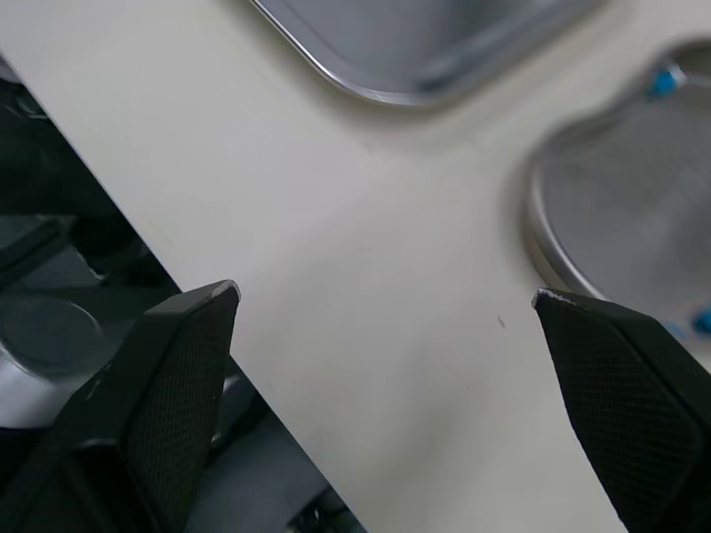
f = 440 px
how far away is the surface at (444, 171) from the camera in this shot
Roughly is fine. That's 19 cm.
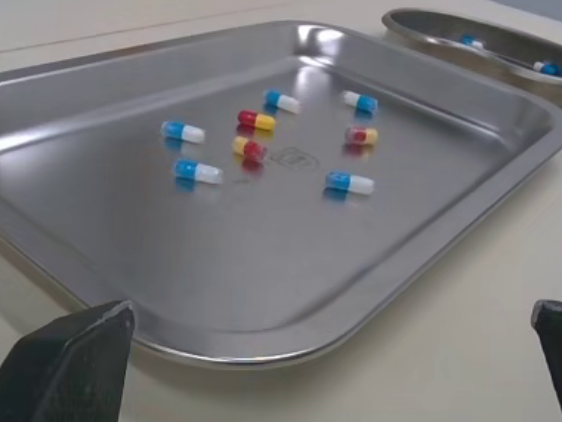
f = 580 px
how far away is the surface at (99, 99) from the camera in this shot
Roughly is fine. That's 30 cm.
